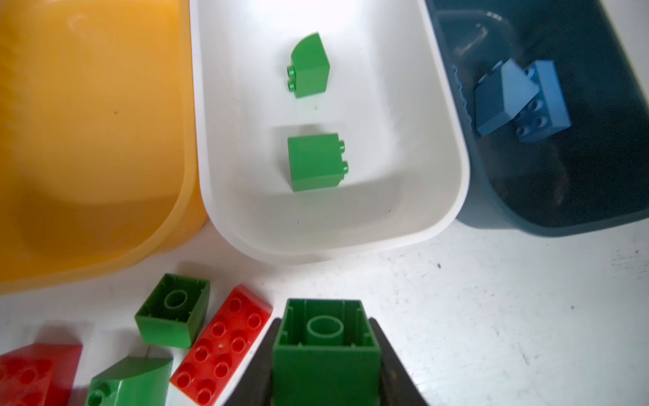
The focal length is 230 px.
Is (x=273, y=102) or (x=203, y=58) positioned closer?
(x=203, y=58)

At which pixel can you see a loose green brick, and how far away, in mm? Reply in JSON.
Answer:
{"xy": [171, 312], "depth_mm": 147}

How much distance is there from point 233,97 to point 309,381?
0.640 ft

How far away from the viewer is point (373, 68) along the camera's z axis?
226 mm

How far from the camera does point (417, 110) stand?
182mm

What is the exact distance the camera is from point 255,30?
21.7 centimetres

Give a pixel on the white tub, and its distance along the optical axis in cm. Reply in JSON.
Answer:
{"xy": [453, 197], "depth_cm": 14.2}

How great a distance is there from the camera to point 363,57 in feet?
0.749

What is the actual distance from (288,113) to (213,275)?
14.1cm

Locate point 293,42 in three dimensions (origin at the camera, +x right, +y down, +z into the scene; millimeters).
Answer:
(-29, -140, 221)

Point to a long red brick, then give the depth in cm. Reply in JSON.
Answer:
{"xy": [222, 344], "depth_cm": 14.9}

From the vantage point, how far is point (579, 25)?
0.205 m

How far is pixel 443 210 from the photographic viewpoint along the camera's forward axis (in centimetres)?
14.1

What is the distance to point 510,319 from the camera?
19.6 centimetres

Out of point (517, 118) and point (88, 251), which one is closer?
point (88, 251)

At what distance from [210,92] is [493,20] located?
12.20 inches

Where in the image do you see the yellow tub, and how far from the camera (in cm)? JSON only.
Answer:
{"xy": [105, 141], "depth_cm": 18.2}

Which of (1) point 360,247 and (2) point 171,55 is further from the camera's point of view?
(2) point 171,55

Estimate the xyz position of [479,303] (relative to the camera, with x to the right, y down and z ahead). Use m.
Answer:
(0.135, 0.085, 0.196)

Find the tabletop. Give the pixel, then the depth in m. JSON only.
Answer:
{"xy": [509, 317], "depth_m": 0.197}

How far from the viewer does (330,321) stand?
0.278 ft

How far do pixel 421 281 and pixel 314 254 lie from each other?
0.390ft
